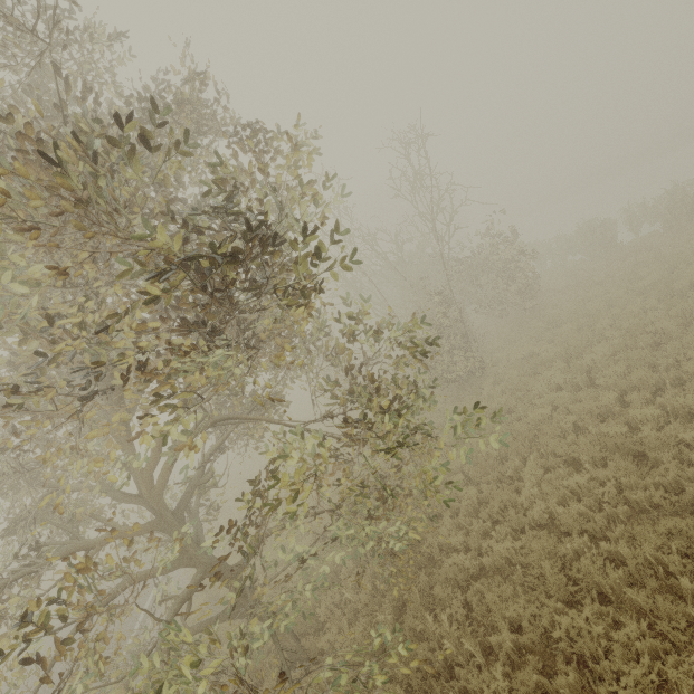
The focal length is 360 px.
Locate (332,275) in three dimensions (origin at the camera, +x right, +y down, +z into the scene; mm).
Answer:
(-143, -702, 3512)

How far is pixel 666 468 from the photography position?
7047 mm

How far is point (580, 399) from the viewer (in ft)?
33.5

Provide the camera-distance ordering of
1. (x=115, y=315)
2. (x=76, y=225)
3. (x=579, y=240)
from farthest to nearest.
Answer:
(x=579, y=240) → (x=115, y=315) → (x=76, y=225)

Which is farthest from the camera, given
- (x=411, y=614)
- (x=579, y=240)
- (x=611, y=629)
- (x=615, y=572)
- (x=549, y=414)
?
(x=579, y=240)

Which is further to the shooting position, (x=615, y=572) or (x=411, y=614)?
(x=411, y=614)

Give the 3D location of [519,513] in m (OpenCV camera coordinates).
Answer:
(3.73, 3.61, 7.70)

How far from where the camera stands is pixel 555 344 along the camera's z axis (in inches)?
548

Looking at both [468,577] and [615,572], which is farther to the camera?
[468,577]

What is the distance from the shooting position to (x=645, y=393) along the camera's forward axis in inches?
341

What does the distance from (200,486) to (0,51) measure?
26.5 ft

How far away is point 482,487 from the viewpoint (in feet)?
30.2

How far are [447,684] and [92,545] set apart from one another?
20.3ft

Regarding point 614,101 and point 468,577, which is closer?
point 468,577

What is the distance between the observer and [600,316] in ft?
43.0

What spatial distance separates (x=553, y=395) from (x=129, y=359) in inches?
442

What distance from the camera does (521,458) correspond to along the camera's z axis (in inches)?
364

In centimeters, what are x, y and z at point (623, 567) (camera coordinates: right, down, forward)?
(433, 345, 555)

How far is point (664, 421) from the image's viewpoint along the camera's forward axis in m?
8.07

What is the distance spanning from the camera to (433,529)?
6.44 meters

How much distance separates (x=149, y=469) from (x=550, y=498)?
8077 millimetres

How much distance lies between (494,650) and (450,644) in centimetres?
84

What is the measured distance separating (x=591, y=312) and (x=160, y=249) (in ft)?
50.6
